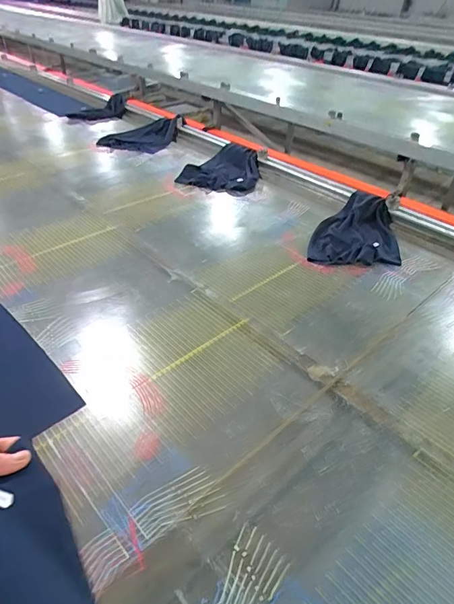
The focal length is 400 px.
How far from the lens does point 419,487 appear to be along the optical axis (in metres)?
0.538

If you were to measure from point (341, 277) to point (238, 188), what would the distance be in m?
0.559

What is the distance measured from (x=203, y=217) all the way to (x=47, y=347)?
0.567 m

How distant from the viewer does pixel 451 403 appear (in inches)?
25.87

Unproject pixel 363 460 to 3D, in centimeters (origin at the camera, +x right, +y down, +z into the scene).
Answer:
(19.5, 22.6, 56.7)

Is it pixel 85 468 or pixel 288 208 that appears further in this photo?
pixel 288 208

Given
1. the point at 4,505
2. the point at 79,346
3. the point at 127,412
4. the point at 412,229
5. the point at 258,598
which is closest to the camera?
the point at 4,505

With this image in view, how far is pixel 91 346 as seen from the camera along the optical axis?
71.5 centimetres

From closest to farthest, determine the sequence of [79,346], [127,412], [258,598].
1. [258,598]
2. [127,412]
3. [79,346]

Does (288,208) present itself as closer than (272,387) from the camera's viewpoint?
No

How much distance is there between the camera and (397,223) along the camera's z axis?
1.131 m

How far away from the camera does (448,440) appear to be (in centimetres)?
60.3

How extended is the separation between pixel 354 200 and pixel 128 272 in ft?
2.327

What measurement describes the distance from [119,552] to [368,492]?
0.324 metres

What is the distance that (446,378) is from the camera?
70.0 cm

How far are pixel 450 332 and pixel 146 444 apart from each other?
0.619 metres

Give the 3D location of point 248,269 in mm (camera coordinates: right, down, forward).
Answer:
(52, -77, 943)

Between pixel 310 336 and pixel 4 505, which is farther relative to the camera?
pixel 310 336

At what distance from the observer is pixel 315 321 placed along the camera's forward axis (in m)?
0.796

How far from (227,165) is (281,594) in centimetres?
128.7

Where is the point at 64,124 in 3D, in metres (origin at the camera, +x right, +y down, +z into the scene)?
(-0.846, -0.926, 2.069)

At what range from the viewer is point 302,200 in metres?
1.249

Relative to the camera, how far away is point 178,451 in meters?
0.568
